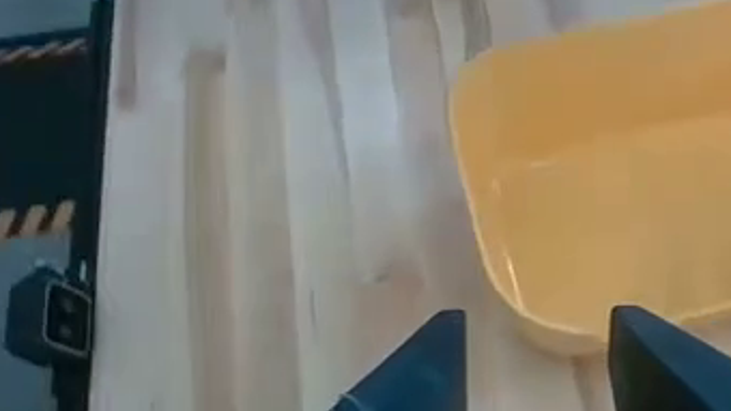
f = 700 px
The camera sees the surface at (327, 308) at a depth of 490 mm.
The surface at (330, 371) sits 470 mm from the camera.
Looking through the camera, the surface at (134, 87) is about 613 mm away.
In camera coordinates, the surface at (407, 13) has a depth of 600 mm.
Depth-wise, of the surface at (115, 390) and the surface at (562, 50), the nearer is the surface at (562, 50).
